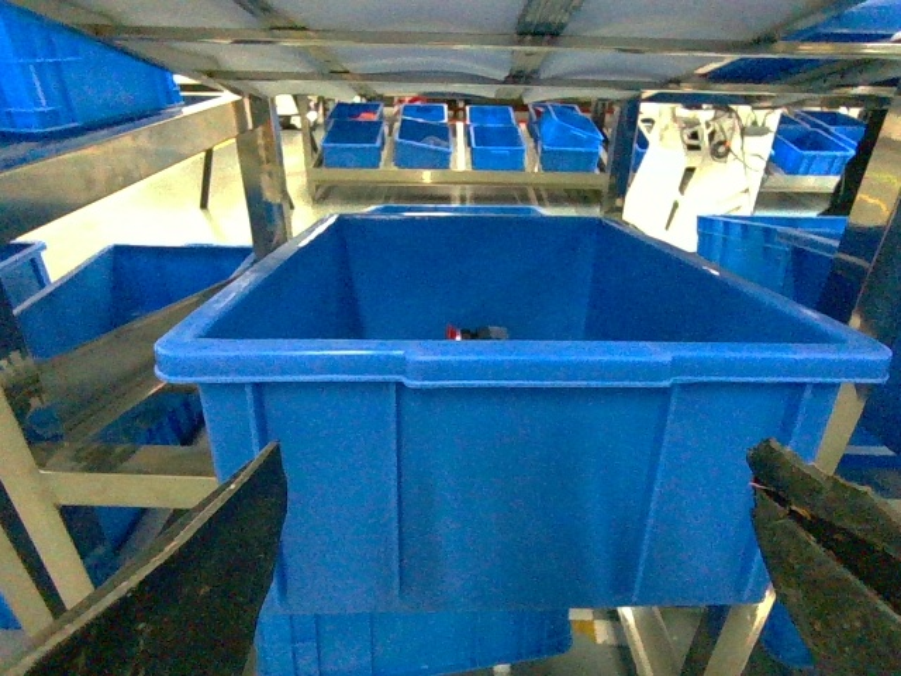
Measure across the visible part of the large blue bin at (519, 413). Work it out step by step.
True span ≈ 31.0 cm
Edges: (204, 413), (829, 413)
Span in pixels = 829 − 204 = 625 px
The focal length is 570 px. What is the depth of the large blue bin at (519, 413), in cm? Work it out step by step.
Depth = focal length × true span / span in pixels = 570 × 31.0 / 625 = 28.3 cm
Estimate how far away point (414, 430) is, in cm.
27.8
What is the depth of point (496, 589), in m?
0.327
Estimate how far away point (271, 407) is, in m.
0.269
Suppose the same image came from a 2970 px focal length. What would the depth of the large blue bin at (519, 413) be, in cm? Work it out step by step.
Depth = focal length × true span / span in pixels = 2970 × 31.0 / 625 = 147.3 cm
